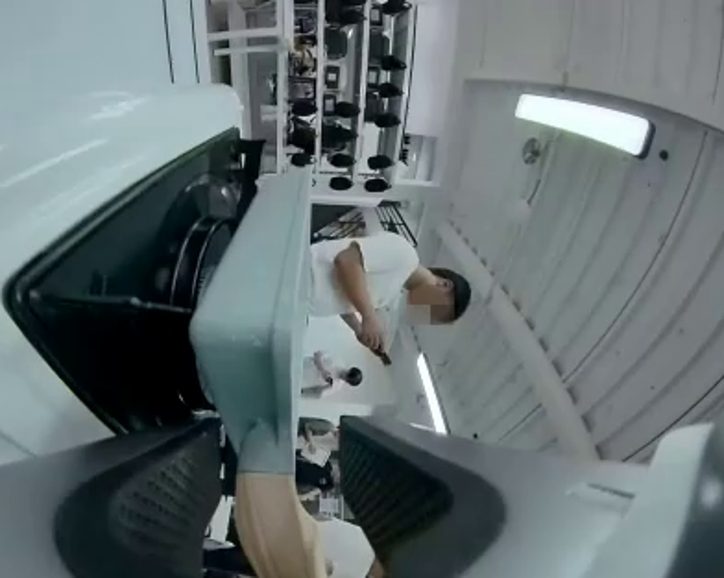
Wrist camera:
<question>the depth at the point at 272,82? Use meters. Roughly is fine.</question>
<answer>~2.80m</answer>
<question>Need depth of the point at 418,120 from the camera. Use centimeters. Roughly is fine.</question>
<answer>~358cm</answer>
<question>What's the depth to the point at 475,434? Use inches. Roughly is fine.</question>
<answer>~119in</answer>
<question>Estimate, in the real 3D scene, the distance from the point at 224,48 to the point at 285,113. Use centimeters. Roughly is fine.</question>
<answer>~94cm</answer>
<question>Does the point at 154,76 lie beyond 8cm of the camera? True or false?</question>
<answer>true</answer>
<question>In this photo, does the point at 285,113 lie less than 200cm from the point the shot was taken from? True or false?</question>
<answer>false</answer>
